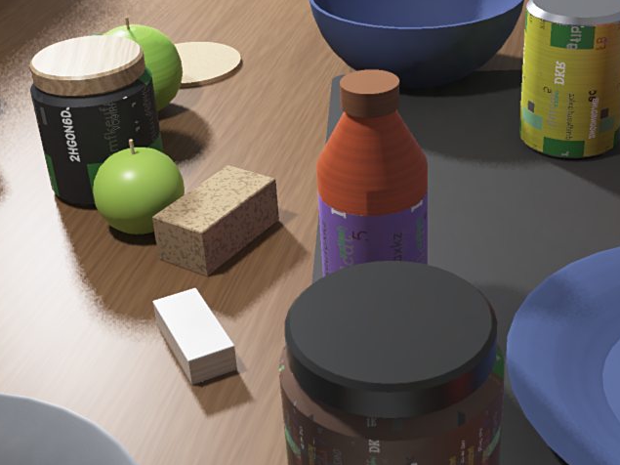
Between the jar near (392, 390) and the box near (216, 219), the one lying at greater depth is the box.
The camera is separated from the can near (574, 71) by 0.69 meters.
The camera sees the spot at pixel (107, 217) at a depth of 0.66 meters.
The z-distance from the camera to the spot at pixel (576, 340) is 0.54 meters.
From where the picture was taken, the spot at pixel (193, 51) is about 0.95 meters away.
